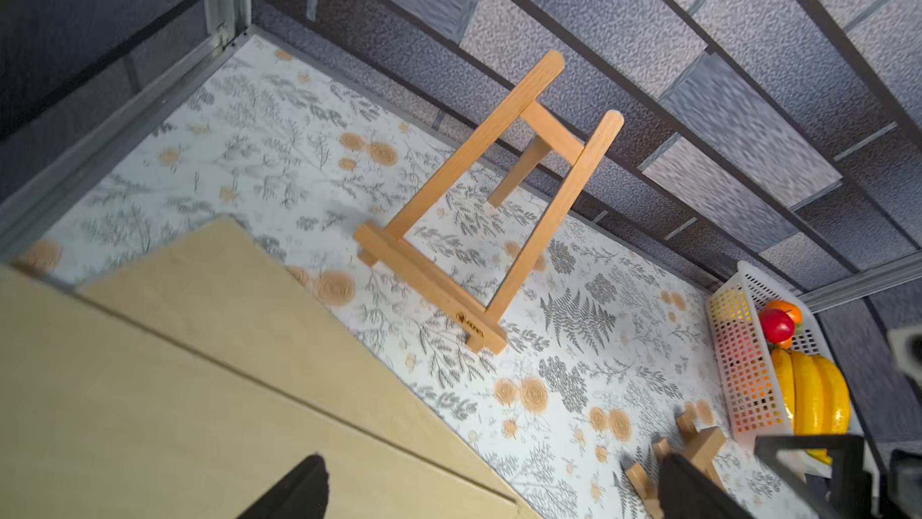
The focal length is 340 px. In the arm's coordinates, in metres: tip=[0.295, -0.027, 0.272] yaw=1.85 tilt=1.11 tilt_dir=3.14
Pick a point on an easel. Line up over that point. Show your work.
Easel: pixel (385, 245)
Spot straight below the gripper: (341, 493)
Offset right in the picture ≈ -0.010 m, ignoring height (the point only appears right of the landing spot because of the viewpoint)
Offset up in the picture ≈ 0.202 m
Picture right, in the arm's axes = (cos(yaw), sin(yaw)) = (cos(1.85), sin(1.85)) = (-0.276, 0.961)
Picture up, in the arm's axes = (-sin(yaw), cos(yaw)) = (-0.961, -0.276)
Move = offset right × picture right + offset up × picture up = -0.010 × (-0.276, 0.961) + 0.202 × (-0.961, -0.276) = (-0.191, -0.065) m
Target = tip + move = (0.295, -0.027) + (-0.191, -0.065) = (0.104, -0.092) m
Distance to move = √((-0.191)² + (-0.065)²) = 0.202 m
Lined up to begin with (within 0.02 m)? 0.202 ≥ 0.02, so no
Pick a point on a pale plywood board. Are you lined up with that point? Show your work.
Pale plywood board: pixel (210, 292)
Spot straight below the gripper: (341, 493)
Offset right in the picture ≈ -0.138 m
Offset up in the picture ≈ 0.138 m
Picture right, in the arm's axes = (cos(yaw), sin(yaw)) = (cos(1.85), sin(1.85)) = (-0.276, 0.961)
Picture up, in the arm's axes = (-sin(yaw), cos(yaw)) = (-0.961, -0.276)
Move = offset right × picture right + offset up × picture up = -0.138 × (-0.276, 0.961) + 0.138 × (-0.961, -0.276) = (-0.095, -0.171) m
Target = tip + move = (0.295, -0.027) + (-0.095, -0.171) = (0.200, -0.198) m
Distance to move = √((-0.095)² + (-0.171)²) = 0.196 m
Lined up (within 0.02 m)? 0.196 ≥ 0.02, so no
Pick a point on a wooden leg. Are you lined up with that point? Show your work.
Wooden leg: pixel (540, 77)
Spot straight below the gripper: (341, 493)
Offset right in the picture ≈ 0.064 m
Offset up in the picture ≈ 0.281 m
Picture right, in the arm's axes = (cos(yaw), sin(yaw)) = (cos(1.85), sin(1.85)) = (-0.276, 0.961)
Picture up, in the arm's axes = (-sin(yaw), cos(yaw)) = (-0.961, -0.276)
Move = offset right × picture right + offset up × picture up = 0.064 × (-0.276, 0.961) + 0.281 × (-0.961, -0.276) = (-0.288, -0.016) m
Target = tip + move = (0.295, -0.027) + (-0.288, -0.016) = (0.007, -0.043) m
Distance to move = √((-0.288)² + (-0.016)²) = 0.288 m
Lined up (within 0.02 m)? 0.288 ≥ 0.02, so no
